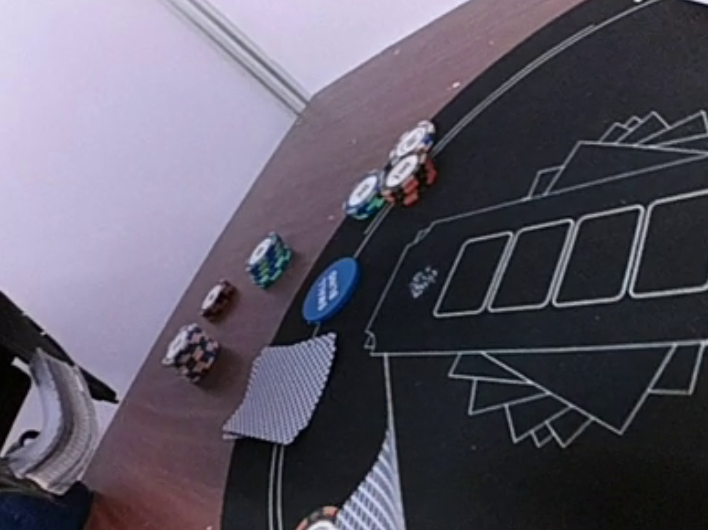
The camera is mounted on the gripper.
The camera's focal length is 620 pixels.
In the depth comparison of the point at 52,214 and the point at 542,163, the closer one is the point at 542,163.
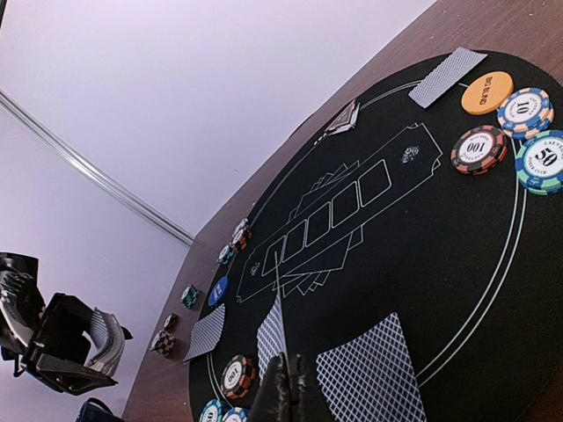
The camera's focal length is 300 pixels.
In the depth comparison of the point at 131,127 and the point at 149,193, the closer one is the point at 131,127.
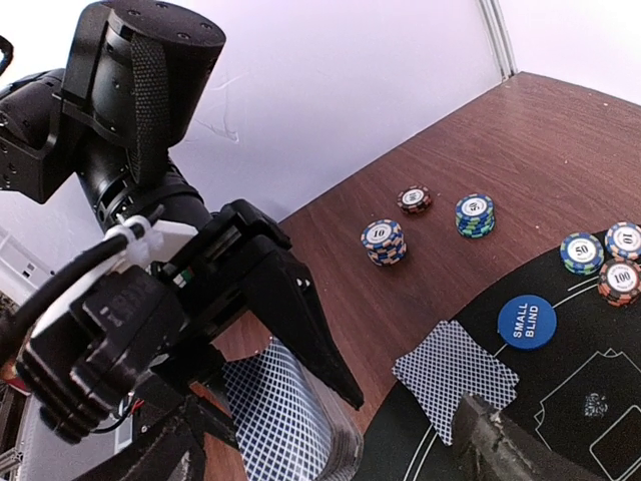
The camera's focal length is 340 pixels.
In the depth comparison of the point at 516,169 and the point at 231,48, the closer one is the point at 516,169.
